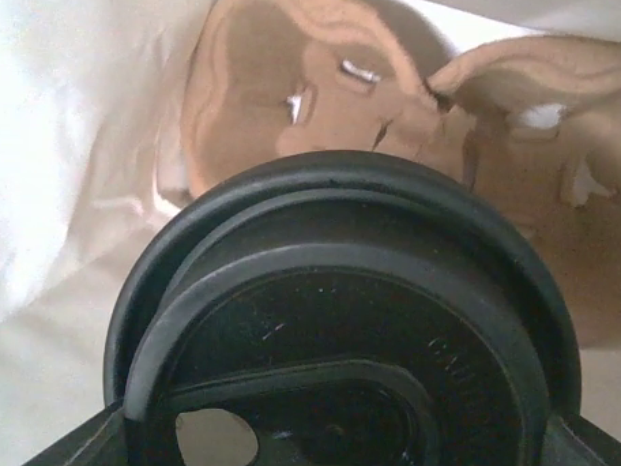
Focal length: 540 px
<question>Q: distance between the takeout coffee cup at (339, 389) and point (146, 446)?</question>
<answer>1.3 inches</answer>
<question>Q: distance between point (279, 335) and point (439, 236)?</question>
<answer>1.2 inches</answer>
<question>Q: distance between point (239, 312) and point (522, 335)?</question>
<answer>1.7 inches</answer>
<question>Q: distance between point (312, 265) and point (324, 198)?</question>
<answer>0.6 inches</answer>
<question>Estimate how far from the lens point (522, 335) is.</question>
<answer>3.1 inches from the camera.</answer>
